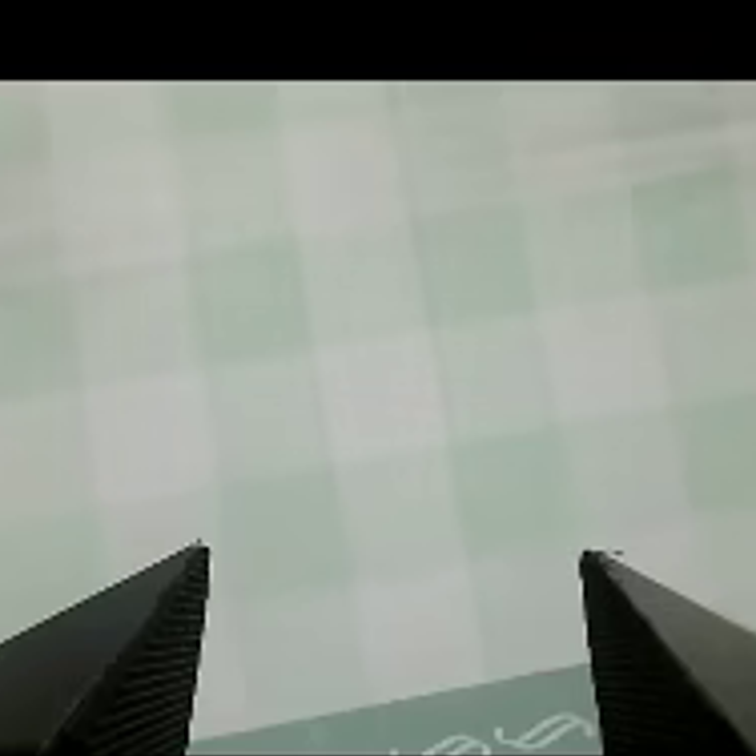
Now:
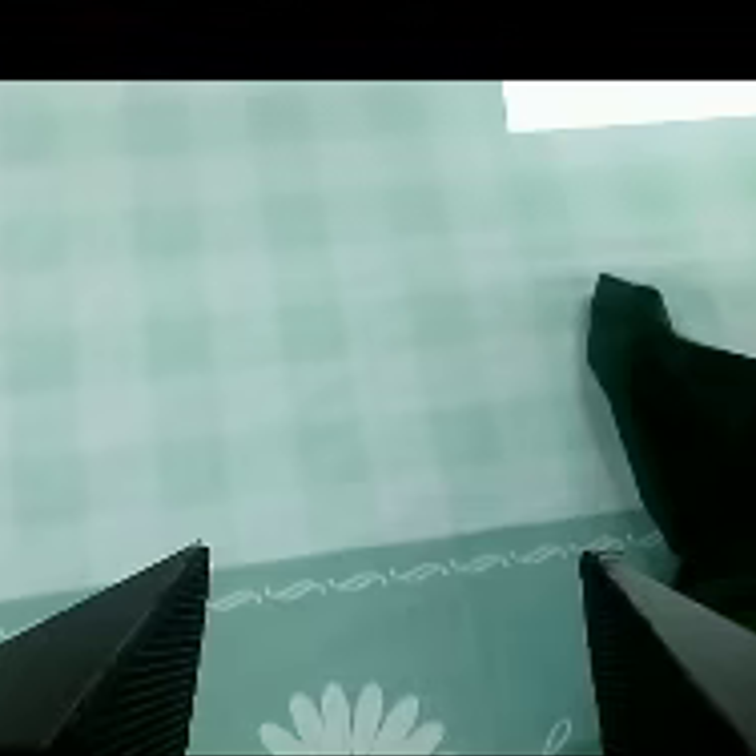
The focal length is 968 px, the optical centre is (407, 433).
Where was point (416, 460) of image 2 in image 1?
[427, 538]
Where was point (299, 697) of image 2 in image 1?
out of view
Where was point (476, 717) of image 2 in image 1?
out of view
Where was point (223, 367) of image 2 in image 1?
[94, 385]
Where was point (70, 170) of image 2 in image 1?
out of view
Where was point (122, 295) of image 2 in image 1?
out of view
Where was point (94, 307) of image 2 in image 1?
out of view
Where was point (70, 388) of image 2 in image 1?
out of view
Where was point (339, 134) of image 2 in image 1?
out of view
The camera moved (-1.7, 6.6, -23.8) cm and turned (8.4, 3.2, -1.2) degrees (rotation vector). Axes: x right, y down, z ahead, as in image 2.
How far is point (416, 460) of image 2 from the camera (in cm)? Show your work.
Same point in image 1: (427, 538)
Lens distortion: small
Without the rotation = (427, 538) rotated by (-8.4, -3.2, 1.2) degrees = (369, 685)
Disparity in y = 685 - 460 = 225 px
Pixels from centre = 685 - 433 = 252 px
Depth = (focal length * move down - pixels from centre * move ahead) / disparity = (968 * 6.6 - 252 * (-23.8)) / 225 = (6388.8 - (-5997.6)) / 225 = 12386.4 / 225 = 55.1 cm
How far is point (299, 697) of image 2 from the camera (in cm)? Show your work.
Same point in image 1: out of view, so can't triangulate
Depth by eye ≈ 50.7 cm
